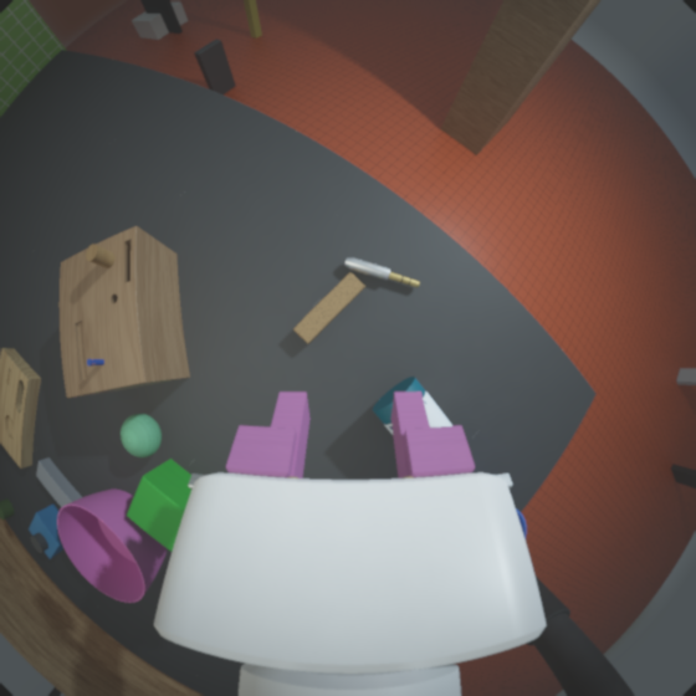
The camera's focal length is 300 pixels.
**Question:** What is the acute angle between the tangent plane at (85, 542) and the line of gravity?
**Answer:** 7 deg

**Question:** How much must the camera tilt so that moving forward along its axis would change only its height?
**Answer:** 4 deg

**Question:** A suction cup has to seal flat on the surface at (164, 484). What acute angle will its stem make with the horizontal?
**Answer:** 0 deg

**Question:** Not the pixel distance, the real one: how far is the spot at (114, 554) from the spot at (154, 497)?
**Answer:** 18.9 centimetres

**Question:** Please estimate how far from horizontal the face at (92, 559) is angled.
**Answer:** 84 deg

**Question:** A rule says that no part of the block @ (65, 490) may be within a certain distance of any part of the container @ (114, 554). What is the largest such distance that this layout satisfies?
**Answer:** 1.5 centimetres

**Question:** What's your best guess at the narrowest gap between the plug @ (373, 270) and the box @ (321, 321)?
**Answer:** 0.4 centimetres

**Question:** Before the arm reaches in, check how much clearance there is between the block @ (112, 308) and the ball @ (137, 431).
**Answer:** 2.6 centimetres

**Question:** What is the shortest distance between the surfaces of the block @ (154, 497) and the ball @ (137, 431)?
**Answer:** 1.3 centimetres

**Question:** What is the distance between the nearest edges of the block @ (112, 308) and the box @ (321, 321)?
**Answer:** 11.0 centimetres

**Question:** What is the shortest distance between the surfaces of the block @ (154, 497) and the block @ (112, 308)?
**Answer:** 7.8 centimetres

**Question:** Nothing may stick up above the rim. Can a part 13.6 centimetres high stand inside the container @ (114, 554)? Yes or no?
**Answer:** no

